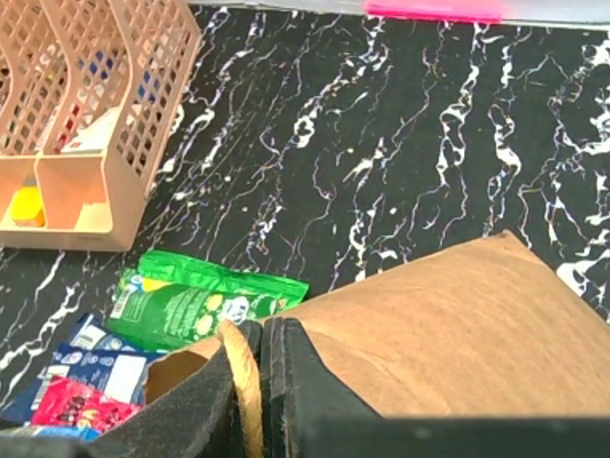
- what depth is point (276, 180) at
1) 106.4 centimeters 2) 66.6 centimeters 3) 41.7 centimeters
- 2
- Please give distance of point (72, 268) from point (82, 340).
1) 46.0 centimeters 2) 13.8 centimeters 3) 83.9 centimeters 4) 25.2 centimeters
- 2
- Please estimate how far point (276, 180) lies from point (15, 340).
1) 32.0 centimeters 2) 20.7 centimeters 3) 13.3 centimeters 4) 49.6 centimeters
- 1
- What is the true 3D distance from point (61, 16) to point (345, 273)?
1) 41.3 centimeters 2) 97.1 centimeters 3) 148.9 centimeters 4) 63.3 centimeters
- 1
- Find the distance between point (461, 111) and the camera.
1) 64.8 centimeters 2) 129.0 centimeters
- 1
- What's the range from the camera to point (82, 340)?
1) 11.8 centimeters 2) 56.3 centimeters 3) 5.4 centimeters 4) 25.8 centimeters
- 2
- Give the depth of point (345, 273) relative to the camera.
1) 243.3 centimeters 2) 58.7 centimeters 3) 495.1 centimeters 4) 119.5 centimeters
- 2
